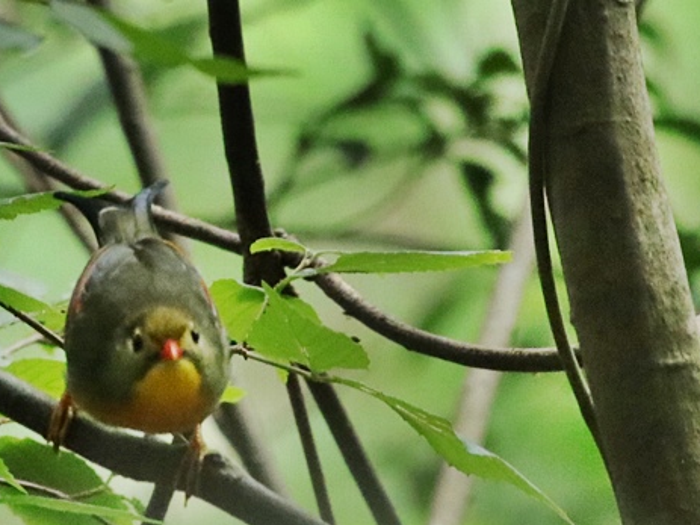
Wider than 3 cm? I mean the bird @ (141, 336).
a. No
b. Yes
-> b
What is the real-world size of the serrated leaf @ (457, 448) at its longest?
a. 9 cm
b. 6 cm
-> a
